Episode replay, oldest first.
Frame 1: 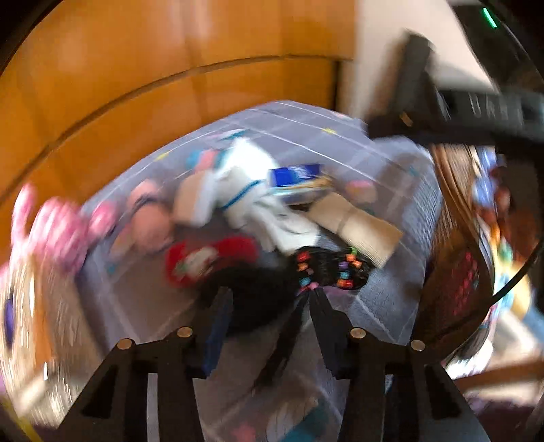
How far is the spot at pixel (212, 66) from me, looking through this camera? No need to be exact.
0.41 m
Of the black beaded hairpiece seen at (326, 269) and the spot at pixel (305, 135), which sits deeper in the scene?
the spot at pixel (305, 135)
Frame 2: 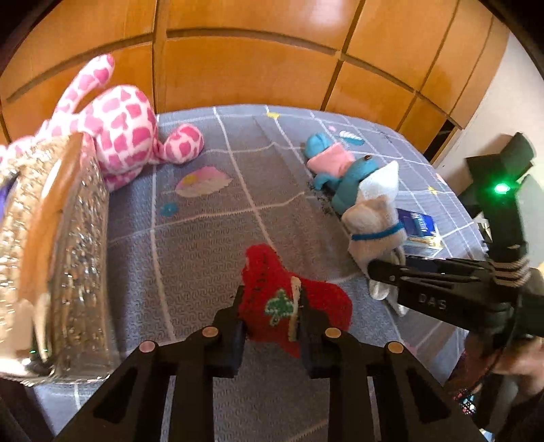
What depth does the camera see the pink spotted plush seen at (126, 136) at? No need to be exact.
0.13 m
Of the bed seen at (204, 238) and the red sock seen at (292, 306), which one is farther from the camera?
the bed
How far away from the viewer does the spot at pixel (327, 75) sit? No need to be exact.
0.37 m
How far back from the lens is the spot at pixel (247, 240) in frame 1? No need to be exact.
0.22 m
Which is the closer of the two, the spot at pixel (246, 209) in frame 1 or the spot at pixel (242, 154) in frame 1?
the spot at pixel (246, 209) in frame 1
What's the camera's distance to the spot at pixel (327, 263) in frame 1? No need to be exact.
0.19 m
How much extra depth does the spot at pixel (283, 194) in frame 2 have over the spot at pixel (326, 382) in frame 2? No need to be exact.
0.11 m
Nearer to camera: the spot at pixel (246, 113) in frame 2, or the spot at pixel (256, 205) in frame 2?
the spot at pixel (256, 205) in frame 2
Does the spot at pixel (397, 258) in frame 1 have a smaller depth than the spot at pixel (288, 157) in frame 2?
yes
